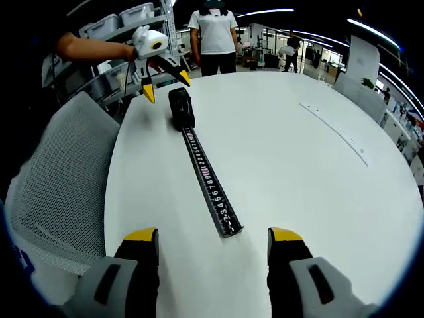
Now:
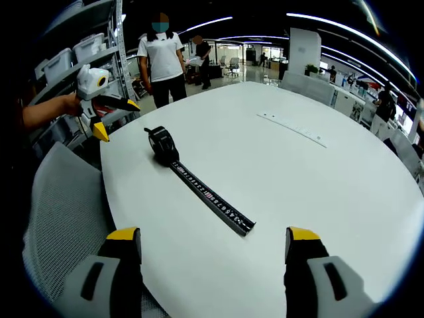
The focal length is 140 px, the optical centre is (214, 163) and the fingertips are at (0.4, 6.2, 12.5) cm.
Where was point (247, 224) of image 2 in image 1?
[233, 225]
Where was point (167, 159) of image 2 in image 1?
[181, 122]
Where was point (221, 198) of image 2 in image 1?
[217, 180]
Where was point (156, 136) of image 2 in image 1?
[175, 95]
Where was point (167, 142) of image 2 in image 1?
[182, 103]
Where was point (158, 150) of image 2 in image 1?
[175, 111]
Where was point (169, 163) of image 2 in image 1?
[181, 127]
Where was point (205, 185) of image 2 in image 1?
[207, 159]
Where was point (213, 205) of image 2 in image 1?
[204, 186]
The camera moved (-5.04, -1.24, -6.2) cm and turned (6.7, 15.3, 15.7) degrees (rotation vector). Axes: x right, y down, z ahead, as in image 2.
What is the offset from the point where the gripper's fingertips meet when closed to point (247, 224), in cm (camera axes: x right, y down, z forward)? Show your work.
Match in image 1: (233, 225)
Lens distortion: small
Corrected for the turn = (233, 225) rotated by (-6.7, -15.3, -15.7) degrees = (215, 242)
Disparity in x = 215 − 247 = -32 px
Pixels from centre = 215 − 214 = 1 px
Depth = (focal length × move right − pixels from centre × move ahead) ÷ disparity = (140 × (-5.04) − 1 × (-6.2)) ÷ (-32) = (-705.6 − (-6.2)) ÷ (-32) = -699.4 ÷ (-32) = 21.9 cm
Right of the camera ≈ 5.6 cm
Down from the camera ≈ 10.5 cm
Offset = (right, down, depth) − fingertips = (5.6, 10.5, 21.9) − (0.4, 6.2, 12.5) = (5.2, 4.3, 9.4) cm
If I closed now, would that point be between the fingertips? no
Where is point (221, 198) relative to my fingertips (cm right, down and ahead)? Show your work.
Match in image 1: (217, 180)
Lens distortion: small
Corrected for the turn = (217, 180) rotated by (-6.7, -15.3, -15.7) degrees = (186, 201)
Disparity in x = 186 − 221 = -35 px
Pixels from centre = 186 − 214 = -28 px
Depth = (focal length × move right − pixels from centre × move ahead) ÷ disparity = (140 × (-5.04) − (-28) × (-6.2)) ÷ (-35) = (-705.6 − 173.6) ÷ (-35) = -879.2 ÷ (-35) = 25.1 cm
Right of the camera = (x − centre x) × depth ÷ focal length = (221 − 214) × 25.1 ÷ 140 = 1.3 cm
Down from the camera = (y − centre y) × depth ÷ focal length = (198 − 163) × 25.1 ÷ 140 = 6.3 cm
Offset = (right, down, depth) − fingertips = (1.3, 6.3, 25.1) − (0.4, 6.2, 12.5) = (0.9, 0.1, 12.6) cm
If I closed now, would that point be between the fingertips? no
